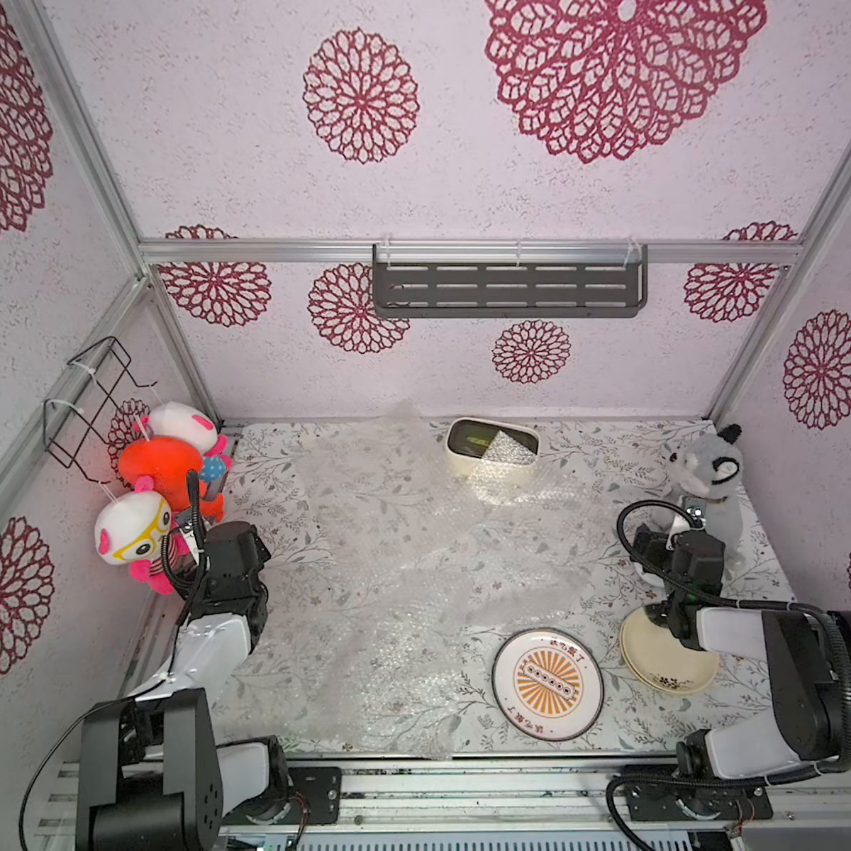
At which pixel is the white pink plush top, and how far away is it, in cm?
(174, 419), 95.9 cm
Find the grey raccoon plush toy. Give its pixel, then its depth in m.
(705, 474), 0.895 m
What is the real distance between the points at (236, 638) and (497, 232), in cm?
77.9
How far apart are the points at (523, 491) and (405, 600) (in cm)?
33.7
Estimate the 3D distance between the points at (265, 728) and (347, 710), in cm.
12.3
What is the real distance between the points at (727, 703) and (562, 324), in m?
0.750
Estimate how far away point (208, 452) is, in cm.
101.2
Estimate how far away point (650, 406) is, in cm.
126.6
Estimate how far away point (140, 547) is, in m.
0.823
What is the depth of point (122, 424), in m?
0.932
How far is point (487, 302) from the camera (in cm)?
96.0
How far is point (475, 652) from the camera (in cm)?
89.4
